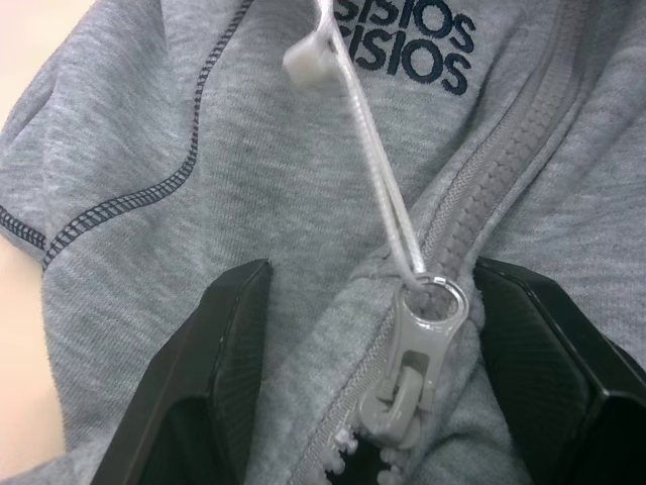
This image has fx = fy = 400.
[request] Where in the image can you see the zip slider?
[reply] (419,355)
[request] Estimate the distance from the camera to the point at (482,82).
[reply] About 109 millimeters
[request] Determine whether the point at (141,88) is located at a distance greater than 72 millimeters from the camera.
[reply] Yes
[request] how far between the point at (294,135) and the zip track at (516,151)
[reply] About 55 millimeters
